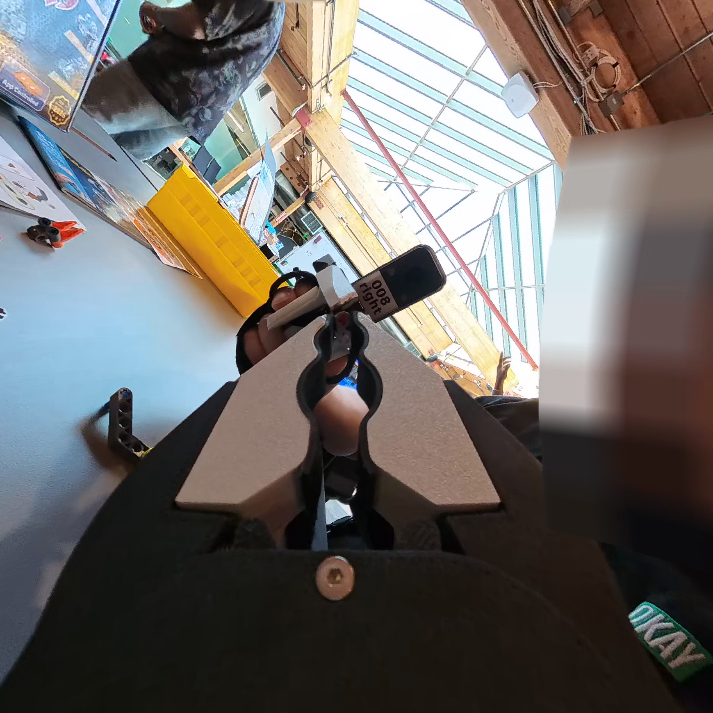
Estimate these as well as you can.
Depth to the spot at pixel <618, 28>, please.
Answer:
2.13 metres
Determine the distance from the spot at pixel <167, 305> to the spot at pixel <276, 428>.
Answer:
0.33 metres
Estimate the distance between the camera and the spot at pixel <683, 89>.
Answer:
2.10 metres
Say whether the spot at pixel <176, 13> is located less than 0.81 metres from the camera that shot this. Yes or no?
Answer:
No
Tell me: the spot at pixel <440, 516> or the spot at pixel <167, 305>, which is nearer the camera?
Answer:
The spot at pixel <440, 516>
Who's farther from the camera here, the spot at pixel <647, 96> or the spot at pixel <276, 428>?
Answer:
The spot at pixel <647, 96>
